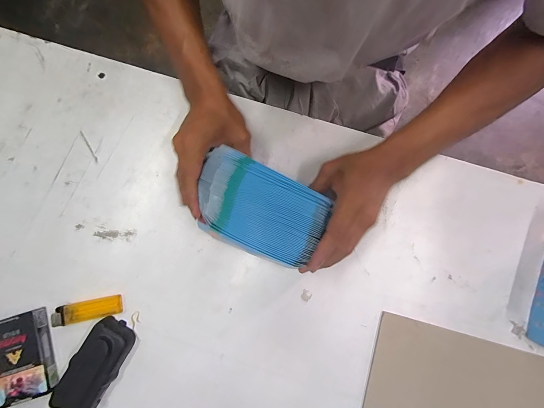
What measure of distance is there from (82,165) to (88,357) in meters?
0.24

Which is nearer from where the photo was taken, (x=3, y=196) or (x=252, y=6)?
(x=252, y=6)

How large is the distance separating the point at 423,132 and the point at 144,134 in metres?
0.35

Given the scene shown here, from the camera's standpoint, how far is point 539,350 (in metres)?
0.32

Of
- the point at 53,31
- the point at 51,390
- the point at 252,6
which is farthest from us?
the point at 53,31

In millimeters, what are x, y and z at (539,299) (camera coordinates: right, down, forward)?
(328, 117, 321)

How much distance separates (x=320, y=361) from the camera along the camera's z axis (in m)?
0.32

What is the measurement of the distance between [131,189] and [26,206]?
0.14 m

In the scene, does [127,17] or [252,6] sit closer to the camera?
[252,6]

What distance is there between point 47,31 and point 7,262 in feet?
4.77

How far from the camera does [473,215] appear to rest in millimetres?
353

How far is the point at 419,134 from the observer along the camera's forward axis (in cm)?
30.3

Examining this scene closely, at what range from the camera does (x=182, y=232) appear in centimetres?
34.2

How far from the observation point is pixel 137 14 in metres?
1.09

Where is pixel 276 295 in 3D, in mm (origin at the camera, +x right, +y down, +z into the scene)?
(6, 116, 333)

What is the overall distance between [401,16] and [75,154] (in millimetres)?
417

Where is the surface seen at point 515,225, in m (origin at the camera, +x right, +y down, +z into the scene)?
(0.321, 0.028, 0.345)

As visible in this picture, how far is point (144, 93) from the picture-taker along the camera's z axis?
0.36 m

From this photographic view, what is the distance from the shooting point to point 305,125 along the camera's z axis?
0.37 meters

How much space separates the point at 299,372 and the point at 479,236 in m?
0.29

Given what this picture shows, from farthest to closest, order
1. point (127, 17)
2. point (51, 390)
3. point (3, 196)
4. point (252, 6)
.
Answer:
1. point (127, 17)
2. point (3, 196)
3. point (51, 390)
4. point (252, 6)

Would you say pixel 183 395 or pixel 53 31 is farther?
pixel 53 31

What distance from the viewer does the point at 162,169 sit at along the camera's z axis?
0.35 meters
